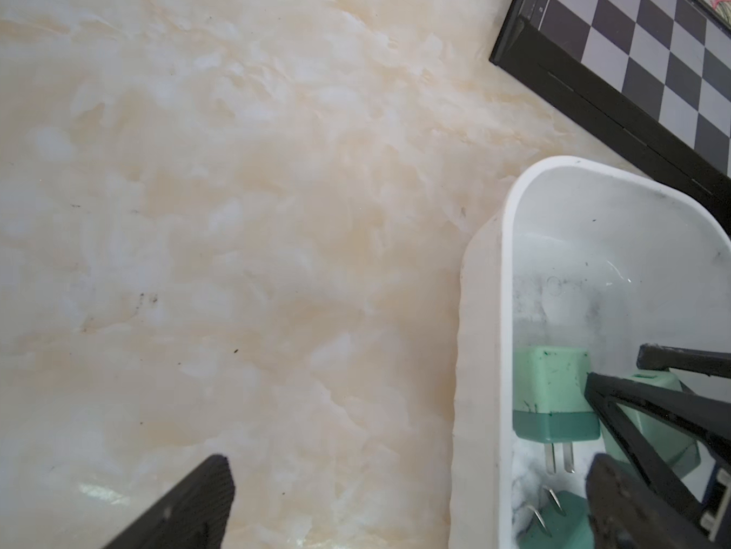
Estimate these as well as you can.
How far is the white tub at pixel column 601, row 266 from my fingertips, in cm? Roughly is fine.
20cm.
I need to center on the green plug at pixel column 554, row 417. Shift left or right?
Right.
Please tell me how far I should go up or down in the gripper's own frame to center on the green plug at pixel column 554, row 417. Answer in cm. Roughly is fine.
Down: 4cm.
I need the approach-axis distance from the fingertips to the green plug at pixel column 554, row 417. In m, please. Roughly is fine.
0.06m.
